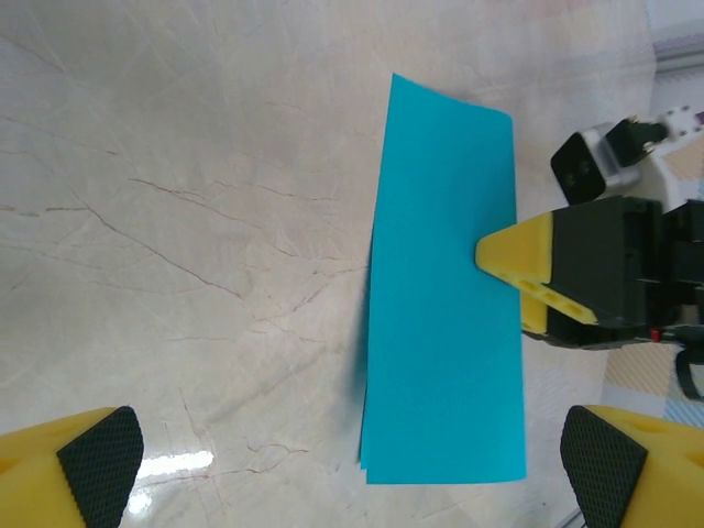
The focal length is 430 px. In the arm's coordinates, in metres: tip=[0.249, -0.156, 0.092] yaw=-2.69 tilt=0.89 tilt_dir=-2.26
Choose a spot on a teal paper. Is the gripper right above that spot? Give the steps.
Teal paper: pixel (443, 409)
Spot straight below the gripper: (173, 353)
Offset right in the picture ≈ 0.125 m
Offset up in the picture ≈ -0.055 m
Picture right, in the arm's axes = (cos(yaw), sin(yaw)) = (cos(-2.69), sin(-2.69)) = (-0.900, -0.436)
Picture up, in the arm's axes = (-sin(yaw), cos(yaw)) = (0.436, -0.900)
Move = offset right × picture right + offset up × picture up = 0.125 × (-0.900, -0.436) + (-0.055) × (0.436, -0.900) = (-0.136, -0.005) m
New position = tip + move = (0.249, -0.156) + (-0.136, -0.005) = (0.113, -0.161) m
Length of the move = √((-0.136)² + (-0.005)²) = 0.136 m
Lined up (within 0.02 m)? 0.136 ≥ 0.02, so no
